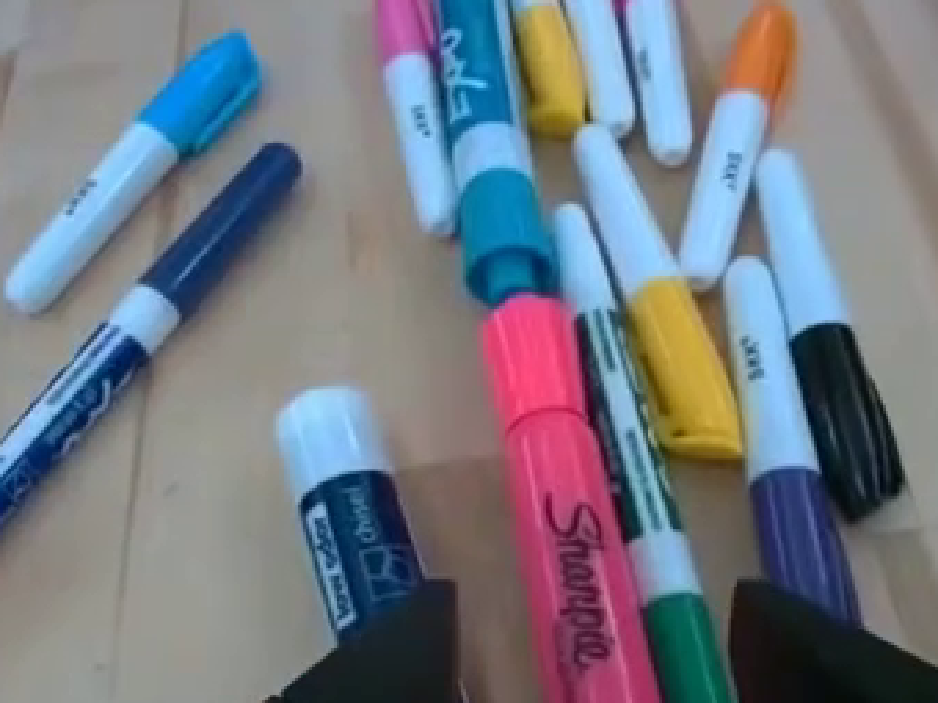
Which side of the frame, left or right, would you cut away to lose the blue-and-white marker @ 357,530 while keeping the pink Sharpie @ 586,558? left
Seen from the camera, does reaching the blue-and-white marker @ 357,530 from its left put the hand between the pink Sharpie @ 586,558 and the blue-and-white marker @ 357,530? no
